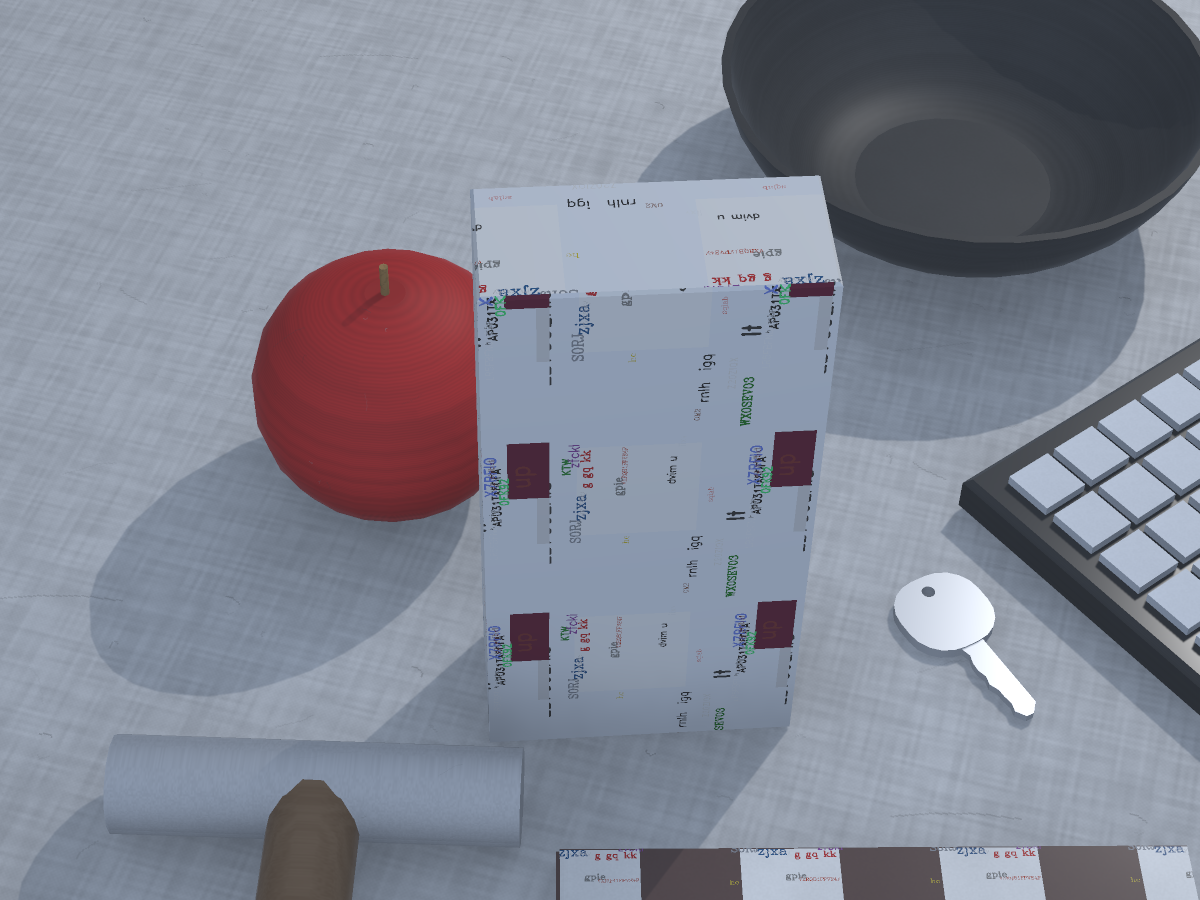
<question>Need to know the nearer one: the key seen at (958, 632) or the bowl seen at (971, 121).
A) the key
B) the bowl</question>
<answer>A) the key</answer>
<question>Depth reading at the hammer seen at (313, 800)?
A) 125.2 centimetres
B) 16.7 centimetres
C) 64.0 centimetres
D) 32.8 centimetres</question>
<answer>C) 64.0 centimetres</answer>
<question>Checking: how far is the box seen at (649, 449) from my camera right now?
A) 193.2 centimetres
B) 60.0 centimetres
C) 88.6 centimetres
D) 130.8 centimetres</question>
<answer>B) 60.0 centimetres</answer>
